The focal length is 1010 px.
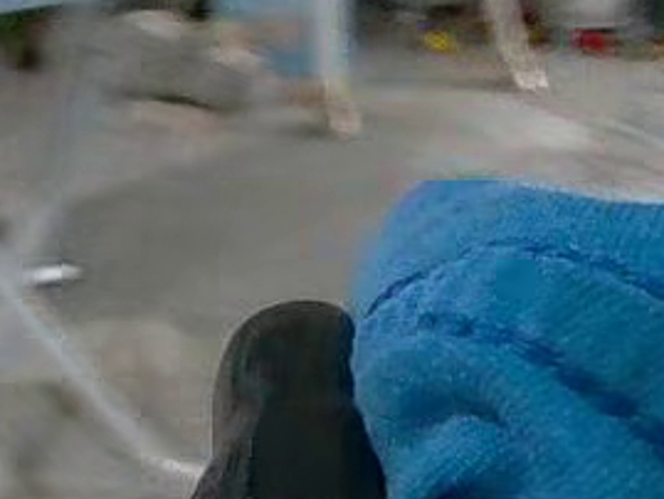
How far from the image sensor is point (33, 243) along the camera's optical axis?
0.826 meters

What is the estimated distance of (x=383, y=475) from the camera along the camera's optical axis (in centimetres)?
6.9

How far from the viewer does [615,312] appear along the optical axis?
6.3 cm

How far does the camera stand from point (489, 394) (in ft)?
0.208

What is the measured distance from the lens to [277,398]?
0.246 ft

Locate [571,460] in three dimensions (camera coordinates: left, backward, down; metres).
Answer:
(-0.014, -0.060, 0.013)

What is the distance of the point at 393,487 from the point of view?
0.066m

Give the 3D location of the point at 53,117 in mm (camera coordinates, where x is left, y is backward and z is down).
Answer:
(224, -806, -105)

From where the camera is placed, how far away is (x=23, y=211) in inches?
32.50

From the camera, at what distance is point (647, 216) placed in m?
0.068

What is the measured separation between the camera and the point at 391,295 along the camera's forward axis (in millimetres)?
74

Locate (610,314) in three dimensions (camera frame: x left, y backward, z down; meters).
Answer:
(-0.017, -0.063, 0.004)
